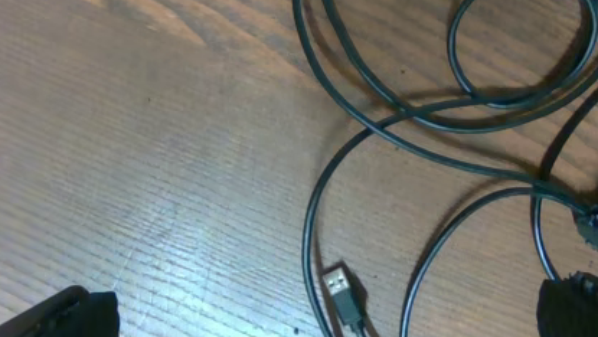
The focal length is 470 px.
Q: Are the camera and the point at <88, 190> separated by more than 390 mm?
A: No.
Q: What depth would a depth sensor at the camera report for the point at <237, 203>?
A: The camera depth at the point at <237, 203> is 270 mm.
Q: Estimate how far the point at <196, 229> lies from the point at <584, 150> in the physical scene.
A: Between the point at <584, 150> and the point at <196, 229>, the distance is 229 mm.
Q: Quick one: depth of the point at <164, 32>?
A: Looking through the camera, the point at <164, 32> is about 264 mm away.
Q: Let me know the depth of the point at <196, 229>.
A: The camera sees the point at <196, 229> at a depth of 272 mm.
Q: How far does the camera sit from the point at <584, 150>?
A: From the viewpoint of this photo, the point at <584, 150> is 262 mm away.
